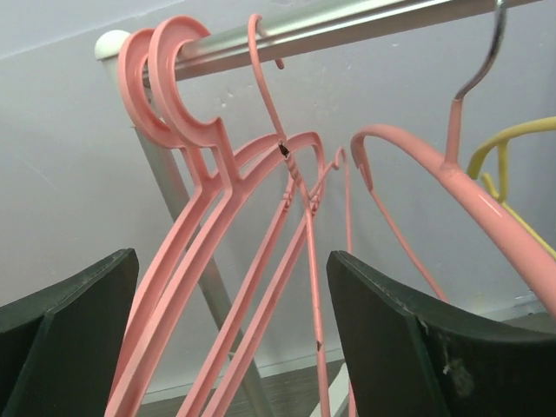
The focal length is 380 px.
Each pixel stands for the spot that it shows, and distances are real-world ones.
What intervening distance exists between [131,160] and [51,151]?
0.339 ft

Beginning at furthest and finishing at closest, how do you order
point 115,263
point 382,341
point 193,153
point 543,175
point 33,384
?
point 543,175 → point 193,153 → point 115,263 → point 382,341 → point 33,384

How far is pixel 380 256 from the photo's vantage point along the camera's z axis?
0.597m

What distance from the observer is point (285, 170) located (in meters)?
0.519

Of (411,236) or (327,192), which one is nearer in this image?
(327,192)

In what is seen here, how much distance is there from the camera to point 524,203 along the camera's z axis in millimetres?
585

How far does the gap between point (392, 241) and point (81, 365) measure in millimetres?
543

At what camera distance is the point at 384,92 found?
483 mm

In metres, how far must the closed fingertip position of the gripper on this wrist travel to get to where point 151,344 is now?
0.061

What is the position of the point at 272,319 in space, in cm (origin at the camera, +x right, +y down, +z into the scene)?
(-1.0, 18.4, 62.4)

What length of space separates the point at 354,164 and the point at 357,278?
41.9cm

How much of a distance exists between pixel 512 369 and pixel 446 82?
50.0cm

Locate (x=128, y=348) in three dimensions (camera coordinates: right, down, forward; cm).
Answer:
(-6.9, 6.5, 16.6)

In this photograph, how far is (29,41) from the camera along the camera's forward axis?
1.326 ft

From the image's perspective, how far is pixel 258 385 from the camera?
1.347 ft

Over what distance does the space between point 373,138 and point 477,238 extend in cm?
24.4

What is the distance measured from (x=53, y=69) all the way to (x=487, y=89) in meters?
0.534

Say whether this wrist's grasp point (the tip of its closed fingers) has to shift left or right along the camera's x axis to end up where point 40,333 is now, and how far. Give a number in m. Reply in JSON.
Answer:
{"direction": "left", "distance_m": 0.030}

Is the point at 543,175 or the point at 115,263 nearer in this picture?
the point at 115,263

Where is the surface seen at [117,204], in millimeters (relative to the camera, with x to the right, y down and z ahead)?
(-225, -5, 505)

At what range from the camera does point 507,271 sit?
64.1cm

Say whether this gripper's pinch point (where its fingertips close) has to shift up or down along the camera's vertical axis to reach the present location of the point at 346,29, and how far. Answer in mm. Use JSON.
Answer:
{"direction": "up", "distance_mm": 97}

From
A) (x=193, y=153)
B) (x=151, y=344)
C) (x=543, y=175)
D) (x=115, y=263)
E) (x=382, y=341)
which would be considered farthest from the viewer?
(x=543, y=175)

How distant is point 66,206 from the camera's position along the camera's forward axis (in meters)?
0.495

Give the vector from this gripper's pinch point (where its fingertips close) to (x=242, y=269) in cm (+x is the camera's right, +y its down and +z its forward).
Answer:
(-3.6, 7.5, 43.2)

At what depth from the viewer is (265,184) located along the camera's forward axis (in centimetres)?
52.3

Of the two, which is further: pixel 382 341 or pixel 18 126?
pixel 18 126
